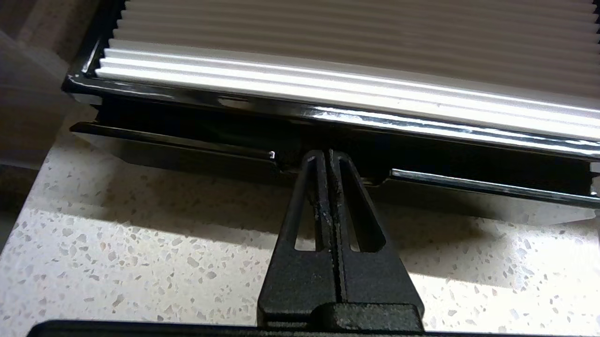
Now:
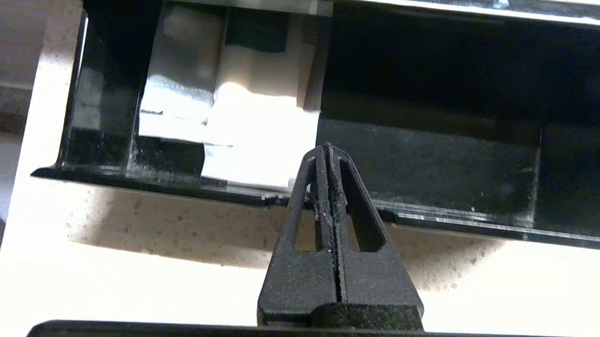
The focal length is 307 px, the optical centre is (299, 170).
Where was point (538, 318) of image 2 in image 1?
out of view
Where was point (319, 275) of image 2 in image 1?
on the gripper
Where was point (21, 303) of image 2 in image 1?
out of view
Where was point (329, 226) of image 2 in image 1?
on the gripper
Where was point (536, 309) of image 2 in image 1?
out of view
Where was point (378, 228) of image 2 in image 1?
on the gripper
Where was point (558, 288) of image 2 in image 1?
out of view
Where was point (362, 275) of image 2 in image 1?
on the gripper
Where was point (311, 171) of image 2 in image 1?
on the gripper
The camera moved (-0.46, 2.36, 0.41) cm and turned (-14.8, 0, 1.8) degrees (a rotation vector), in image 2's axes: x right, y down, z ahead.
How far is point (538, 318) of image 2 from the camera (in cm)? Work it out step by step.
Same point in image 1: out of view, so can't triangulate
Depth ≈ 15.8 cm
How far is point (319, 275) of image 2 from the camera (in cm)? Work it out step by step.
Same point in image 1: it moves with the camera, so can't triangulate
Depth ≈ 7.2 cm
